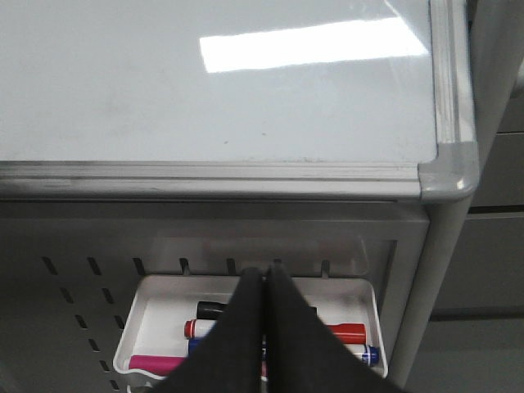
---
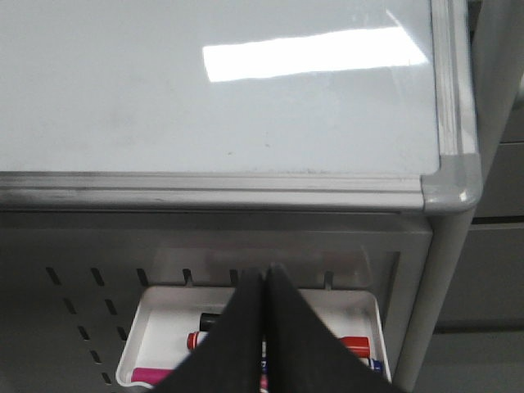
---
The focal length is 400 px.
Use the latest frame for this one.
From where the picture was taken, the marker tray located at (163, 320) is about 13.6 inches away.
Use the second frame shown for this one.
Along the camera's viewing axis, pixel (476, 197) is 8.7 inches out.
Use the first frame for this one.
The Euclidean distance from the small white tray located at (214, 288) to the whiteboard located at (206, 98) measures 7.2 inches.
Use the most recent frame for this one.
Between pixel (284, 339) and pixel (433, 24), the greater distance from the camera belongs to pixel (433, 24).
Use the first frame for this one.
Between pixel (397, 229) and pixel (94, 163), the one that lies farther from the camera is pixel (397, 229).
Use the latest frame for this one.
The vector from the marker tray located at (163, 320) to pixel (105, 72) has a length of 8.2 inches.
